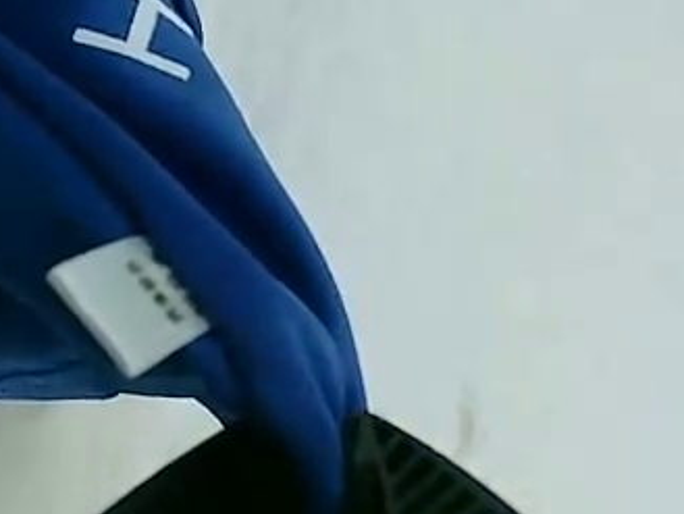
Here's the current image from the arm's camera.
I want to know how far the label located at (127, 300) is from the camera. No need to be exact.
About 0.12 m.
